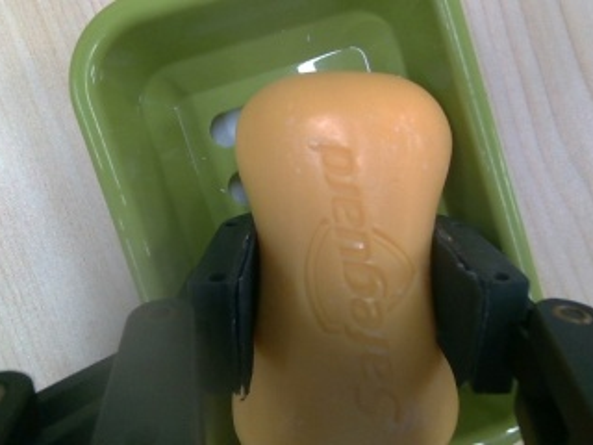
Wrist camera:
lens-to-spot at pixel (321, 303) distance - 8 cm
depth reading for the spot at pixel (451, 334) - 8 cm
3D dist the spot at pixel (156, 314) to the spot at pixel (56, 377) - 8 cm
